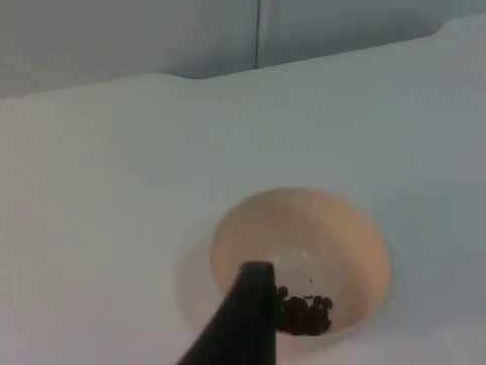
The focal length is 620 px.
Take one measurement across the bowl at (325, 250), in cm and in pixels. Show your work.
Physical size ≈ 14.3 cm
Opposite edges: (220, 222), (388, 286)
Size in the image = √((388 − 220)² + (286 − 222)²) = 180 px
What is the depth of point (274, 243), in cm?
55.8
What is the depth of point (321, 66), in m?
0.794
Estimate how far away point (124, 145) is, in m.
0.665
